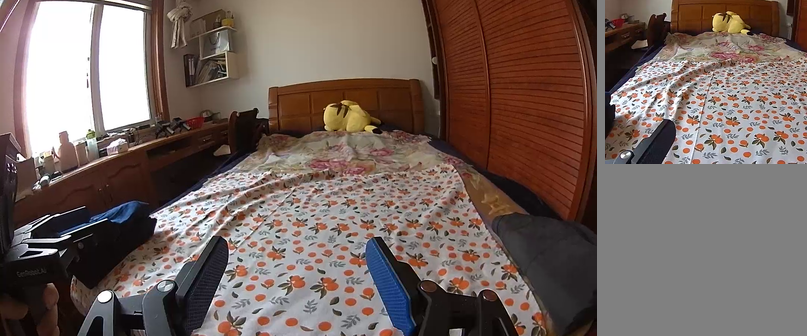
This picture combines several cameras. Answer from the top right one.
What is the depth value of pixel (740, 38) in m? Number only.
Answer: 1.63
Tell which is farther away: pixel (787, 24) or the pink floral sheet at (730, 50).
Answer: pixel (787, 24)
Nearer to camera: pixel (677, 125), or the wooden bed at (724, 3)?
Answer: pixel (677, 125)
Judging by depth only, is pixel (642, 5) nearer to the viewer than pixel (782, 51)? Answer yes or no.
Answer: no
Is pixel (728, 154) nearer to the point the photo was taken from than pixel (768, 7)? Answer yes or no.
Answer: yes
